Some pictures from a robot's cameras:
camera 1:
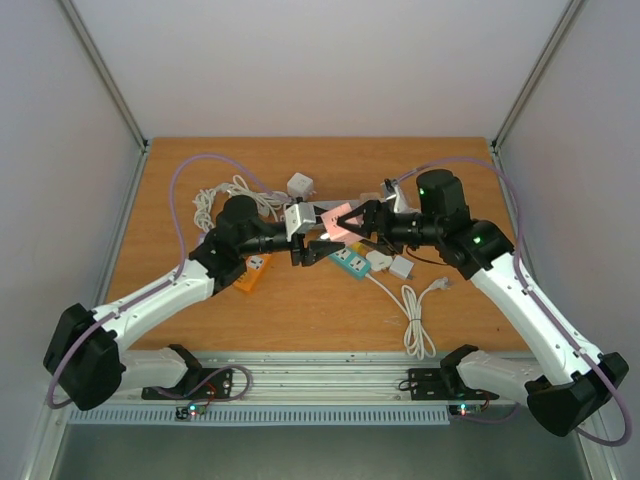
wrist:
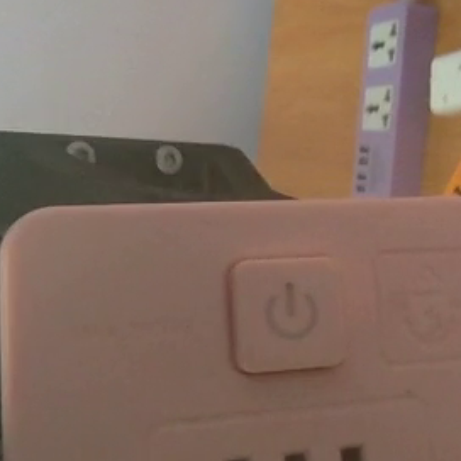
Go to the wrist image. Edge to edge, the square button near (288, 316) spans 0.012 meters.
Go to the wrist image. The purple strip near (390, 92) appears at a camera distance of 0.506 meters.
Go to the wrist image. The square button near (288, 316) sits 0.074 meters from the camera.
